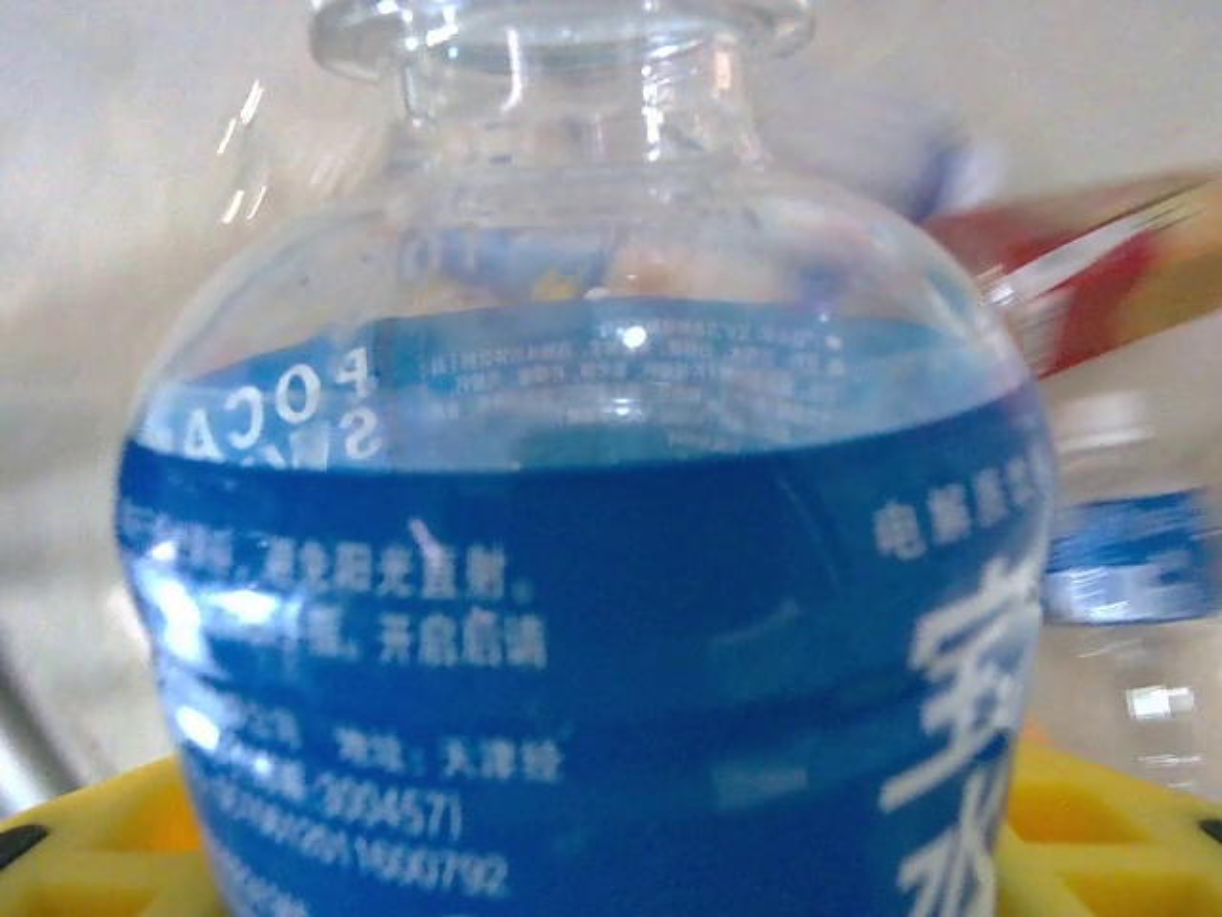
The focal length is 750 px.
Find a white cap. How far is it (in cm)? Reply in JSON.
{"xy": [1114, 419], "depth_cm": 29.6}
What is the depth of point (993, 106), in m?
0.36
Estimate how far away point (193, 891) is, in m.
0.06
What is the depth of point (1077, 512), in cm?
28.4
